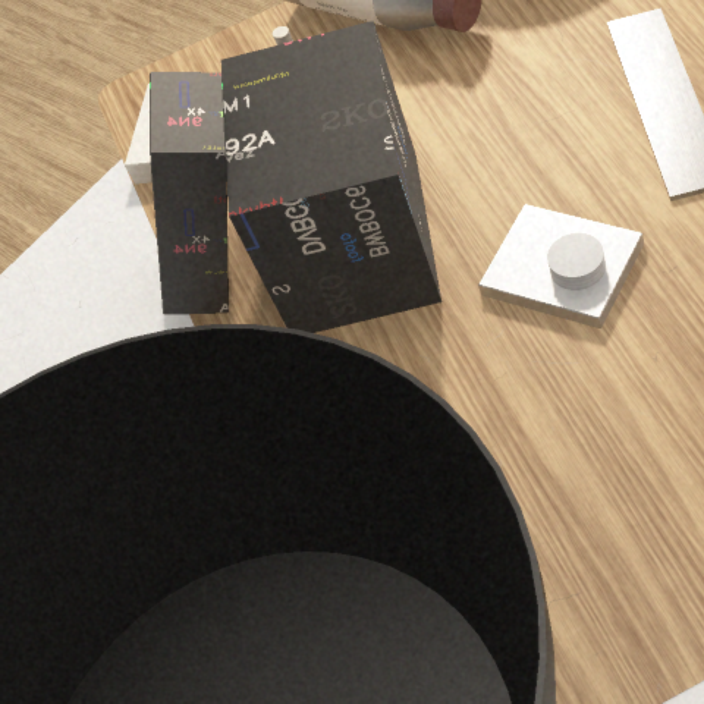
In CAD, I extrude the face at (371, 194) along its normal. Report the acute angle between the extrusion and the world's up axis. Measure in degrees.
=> 90 degrees
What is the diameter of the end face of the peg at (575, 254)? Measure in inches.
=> 1.0 inches
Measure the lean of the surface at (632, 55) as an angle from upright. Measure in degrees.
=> 90 degrees
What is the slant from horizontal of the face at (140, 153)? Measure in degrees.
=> 0 degrees
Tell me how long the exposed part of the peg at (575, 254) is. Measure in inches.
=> 0.4 inches
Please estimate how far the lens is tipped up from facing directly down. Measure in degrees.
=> 39 degrees
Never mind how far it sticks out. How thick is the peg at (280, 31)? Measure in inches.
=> 0.3 inches
